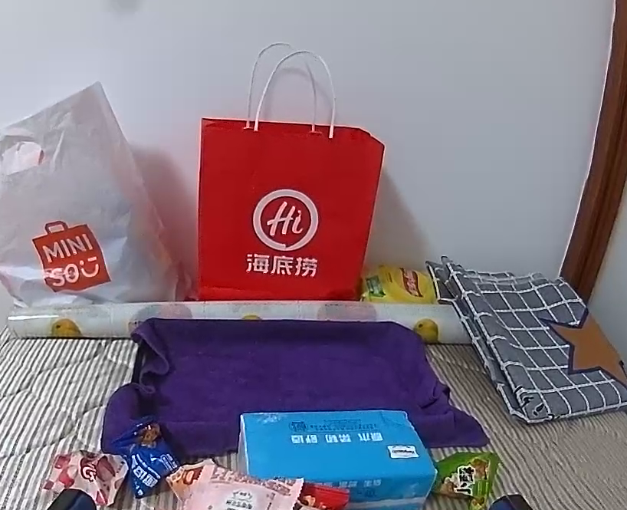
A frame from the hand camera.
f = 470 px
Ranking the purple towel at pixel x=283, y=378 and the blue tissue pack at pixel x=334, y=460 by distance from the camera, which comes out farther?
The purple towel lies farther out.
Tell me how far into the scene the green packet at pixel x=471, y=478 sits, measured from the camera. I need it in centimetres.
About 36.1 cm from the camera.
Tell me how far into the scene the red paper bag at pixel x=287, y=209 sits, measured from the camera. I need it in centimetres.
61.5 cm or so.
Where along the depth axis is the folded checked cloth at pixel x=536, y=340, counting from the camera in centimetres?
I'd estimate 63.8 cm.
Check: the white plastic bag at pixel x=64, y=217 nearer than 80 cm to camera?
yes
